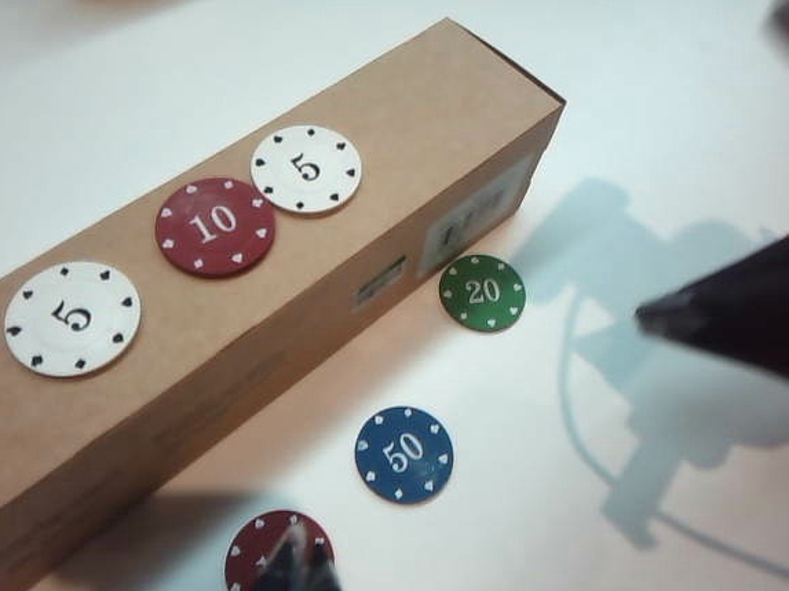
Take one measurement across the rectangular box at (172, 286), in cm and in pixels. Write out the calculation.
True size ≈ 8.9 cm
Opposite edges: (115, 212), (265, 406)
Apparent size = √((265 - 115)² + (406 - 212)²) = 245 px
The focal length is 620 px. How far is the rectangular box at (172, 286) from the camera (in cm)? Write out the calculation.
Distance from the camera = focal length × true size / apparent size = 620 × 8.9 / 245 = 22.5 cm
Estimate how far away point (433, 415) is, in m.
0.252
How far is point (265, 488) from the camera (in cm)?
23.5
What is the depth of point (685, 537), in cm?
23.7
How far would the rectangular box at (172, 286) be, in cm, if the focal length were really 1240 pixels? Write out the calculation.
Distance from the camera = focal length × true size / apparent size = 1240 × 8.9 / 245 = 45.0 cm
